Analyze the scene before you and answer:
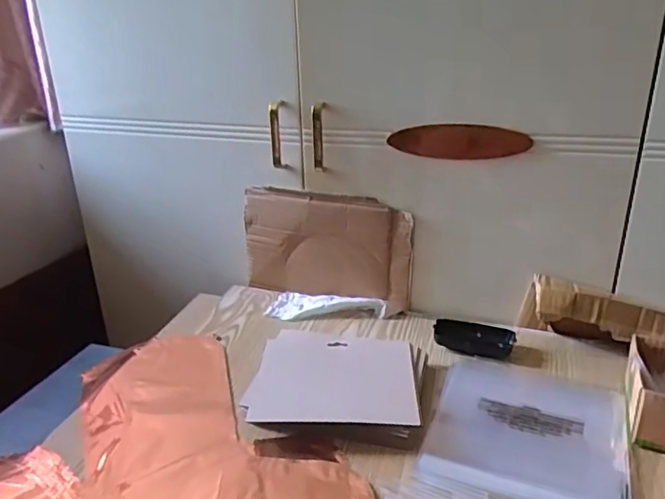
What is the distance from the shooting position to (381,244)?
0.875 meters

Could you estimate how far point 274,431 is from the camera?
2.137 ft

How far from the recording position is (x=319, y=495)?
1.813ft

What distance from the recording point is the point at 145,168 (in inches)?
51.14

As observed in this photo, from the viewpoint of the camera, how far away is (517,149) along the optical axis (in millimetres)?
767

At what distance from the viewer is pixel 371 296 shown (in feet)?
2.991

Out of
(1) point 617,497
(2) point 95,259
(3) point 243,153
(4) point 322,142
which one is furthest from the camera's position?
(3) point 243,153

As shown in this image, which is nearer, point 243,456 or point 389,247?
point 243,456

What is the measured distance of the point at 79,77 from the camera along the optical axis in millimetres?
1150

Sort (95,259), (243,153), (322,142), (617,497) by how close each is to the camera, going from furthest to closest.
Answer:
(243,153), (95,259), (322,142), (617,497)

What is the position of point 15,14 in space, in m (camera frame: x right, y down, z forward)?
(-0.716, -0.531, 1.254)

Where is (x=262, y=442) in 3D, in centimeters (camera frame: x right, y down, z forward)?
(-8.0, 22.1, 63.5)

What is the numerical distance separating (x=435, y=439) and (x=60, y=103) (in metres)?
0.959

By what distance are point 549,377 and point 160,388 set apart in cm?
51.8

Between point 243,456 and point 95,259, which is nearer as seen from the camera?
point 243,456

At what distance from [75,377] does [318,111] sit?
0.518 m

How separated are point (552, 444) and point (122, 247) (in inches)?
40.02

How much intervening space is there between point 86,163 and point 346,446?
85.3 cm

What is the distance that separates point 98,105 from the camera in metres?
1.199

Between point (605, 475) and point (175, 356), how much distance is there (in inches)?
22.21

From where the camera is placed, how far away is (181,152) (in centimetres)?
136.4

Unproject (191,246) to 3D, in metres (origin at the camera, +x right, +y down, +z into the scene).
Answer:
(-0.363, -0.008, 1.432)

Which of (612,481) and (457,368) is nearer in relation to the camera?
(612,481)
